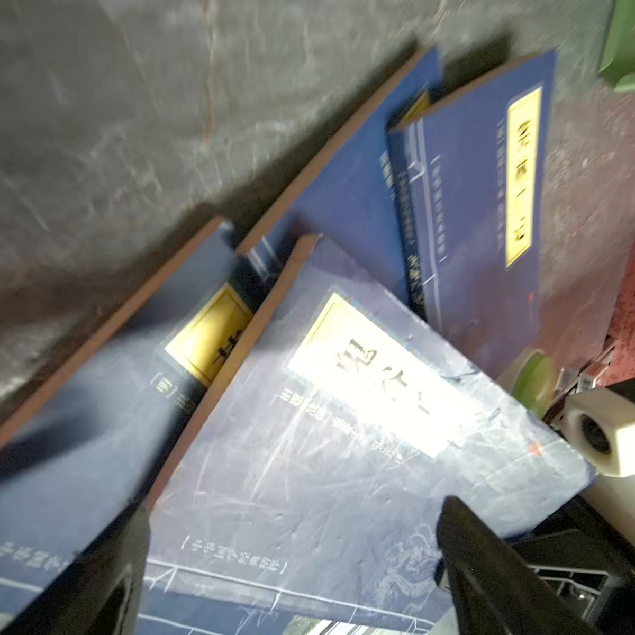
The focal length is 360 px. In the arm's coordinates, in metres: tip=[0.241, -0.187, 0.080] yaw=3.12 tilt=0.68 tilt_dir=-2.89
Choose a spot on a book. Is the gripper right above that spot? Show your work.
Book: at (71, 459)
Spot straight below the gripper: (241, 458)
Offset right in the image ≈ -0.045 m
Offset up in the image ≈ 0.005 m
Image right, in the arm's axes = (cos(yaw), sin(yaw)) = (cos(3.12), sin(3.12)) = (-1.000, 0.022)
Image up, in the arm's axes = (-sin(yaw), cos(yaw)) = (-0.022, -1.000)
Move = offset right · image right + offset up · image up = -0.045 · (-1.000, 0.022) + 0.005 · (-0.022, -1.000) = (0.045, -0.006) m
Goal = tip + move = (0.241, -0.187) + (0.045, -0.006) = (0.286, -0.193) m
Distance to move = √(0.045² + (-0.006)²) = 0.045 m
Lined up (within 0.02 m)? 0.045 ≥ 0.02, so no
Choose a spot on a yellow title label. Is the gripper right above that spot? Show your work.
Yellow title label: at (349, 358)
Spot straight below the gripper: (241, 458)
Offset right in the image ≈ 0.037 m
Offset up in the image ≈ 0.026 m
Image right, in the arm's axes = (cos(yaw), sin(yaw)) = (cos(3.12), sin(3.12)) = (-1.000, 0.022)
Image up, in the arm's axes = (-sin(yaw), cos(yaw)) = (-0.022, -1.000)
Move = offset right · image right + offset up · image up = 0.037 · (-1.000, 0.022) + 0.026 · (-0.022, -1.000) = (-0.038, -0.025) m
Goal = tip + move = (0.241, -0.187) + (-0.038, -0.025) = (0.203, -0.212) m
Distance to move = √((-0.038)² + (-0.025)²) = 0.045 m
Lined up (within 0.02 m)? 0.045 ≥ 0.02, so no
